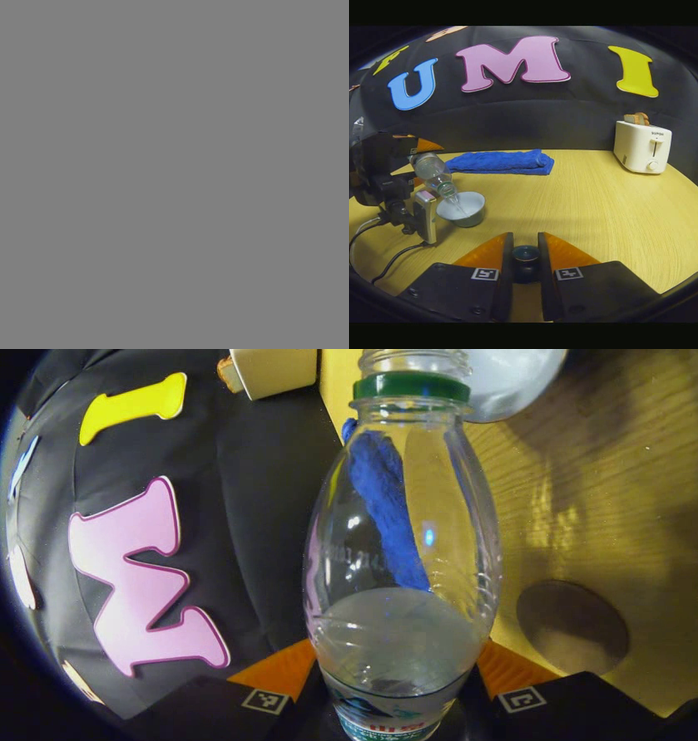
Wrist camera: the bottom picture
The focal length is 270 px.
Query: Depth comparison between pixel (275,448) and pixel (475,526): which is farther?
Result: pixel (275,448)
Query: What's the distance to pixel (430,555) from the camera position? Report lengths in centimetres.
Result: approximately 6.3 centimeters
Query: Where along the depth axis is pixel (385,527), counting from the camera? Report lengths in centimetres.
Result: approximately 6.3 centimeters
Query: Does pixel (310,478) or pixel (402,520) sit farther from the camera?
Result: pixel (310,478)
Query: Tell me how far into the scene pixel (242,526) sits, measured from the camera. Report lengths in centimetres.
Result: approximately 37.5 centimeters
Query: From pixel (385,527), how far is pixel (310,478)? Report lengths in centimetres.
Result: approximately 36.7 centimeters
